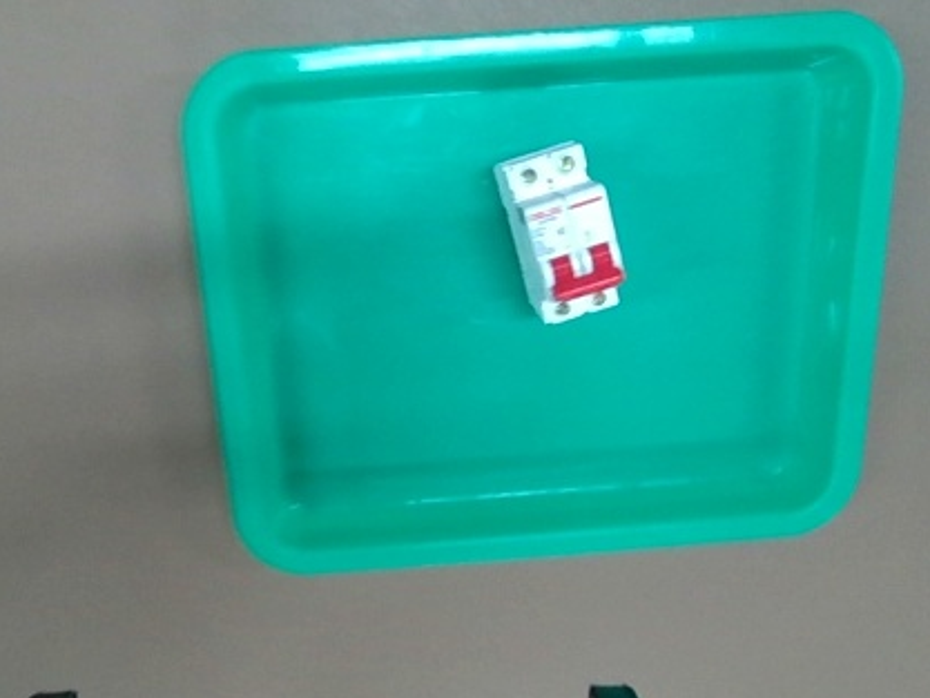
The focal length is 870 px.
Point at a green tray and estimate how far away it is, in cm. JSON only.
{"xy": [409, 420], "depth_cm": 46.8}
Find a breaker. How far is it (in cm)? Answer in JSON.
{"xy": [556, 206], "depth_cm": 36.9}
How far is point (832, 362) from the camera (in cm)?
44.4
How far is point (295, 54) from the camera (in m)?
0.384
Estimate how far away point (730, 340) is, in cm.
45.9
